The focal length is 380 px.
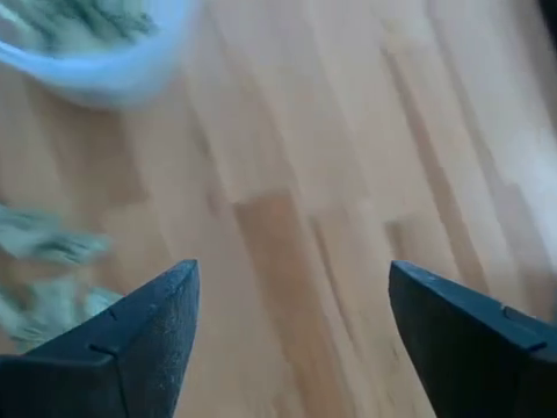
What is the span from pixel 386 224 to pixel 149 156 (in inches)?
6.20

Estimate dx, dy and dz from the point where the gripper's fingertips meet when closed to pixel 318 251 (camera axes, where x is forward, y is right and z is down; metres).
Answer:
(0.131, 0.020, 0.008)

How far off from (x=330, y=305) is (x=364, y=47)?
0.574 ft

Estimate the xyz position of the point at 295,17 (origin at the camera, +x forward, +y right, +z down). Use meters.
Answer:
(0.250, 0.011, -0.126)

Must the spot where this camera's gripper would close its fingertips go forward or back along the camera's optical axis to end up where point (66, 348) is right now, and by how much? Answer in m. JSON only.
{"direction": "back", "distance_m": 0.051}

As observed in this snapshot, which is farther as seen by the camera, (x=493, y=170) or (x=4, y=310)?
(x=493, y=170)

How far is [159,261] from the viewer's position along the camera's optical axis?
0.709 ft

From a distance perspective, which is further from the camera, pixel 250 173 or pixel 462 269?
pixel 462 269

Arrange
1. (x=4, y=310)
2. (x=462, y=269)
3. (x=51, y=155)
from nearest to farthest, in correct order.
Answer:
(x=4, y=310)
(x=51, y=155)
(x=462, y=269)

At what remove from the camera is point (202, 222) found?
0.224 metres

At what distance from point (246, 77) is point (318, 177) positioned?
78 mm

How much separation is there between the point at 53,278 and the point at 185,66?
0.145 meters

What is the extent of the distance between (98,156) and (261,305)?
0.131 meters

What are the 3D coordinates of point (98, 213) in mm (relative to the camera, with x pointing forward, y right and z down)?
(210, -103, 2)

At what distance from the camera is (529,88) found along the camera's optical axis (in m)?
0.289

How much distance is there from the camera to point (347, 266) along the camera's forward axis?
0.801ft

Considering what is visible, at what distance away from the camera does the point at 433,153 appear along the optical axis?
0.266 metres

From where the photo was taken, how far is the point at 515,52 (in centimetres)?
28.9

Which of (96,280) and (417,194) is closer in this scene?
(96,280)

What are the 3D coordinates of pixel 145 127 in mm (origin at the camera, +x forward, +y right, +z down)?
(220, -79, -49)

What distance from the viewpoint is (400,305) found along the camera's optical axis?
0.327ft

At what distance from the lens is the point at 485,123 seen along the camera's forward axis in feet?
0.911

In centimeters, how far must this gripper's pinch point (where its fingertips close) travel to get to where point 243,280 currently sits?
12.3

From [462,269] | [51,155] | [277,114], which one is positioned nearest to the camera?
[51,155]

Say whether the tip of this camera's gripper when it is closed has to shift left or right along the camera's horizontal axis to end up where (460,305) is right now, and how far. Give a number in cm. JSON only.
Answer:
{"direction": "right", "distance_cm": 3.1}

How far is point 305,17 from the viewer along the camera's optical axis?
0.251 meters

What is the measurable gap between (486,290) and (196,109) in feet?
0.757
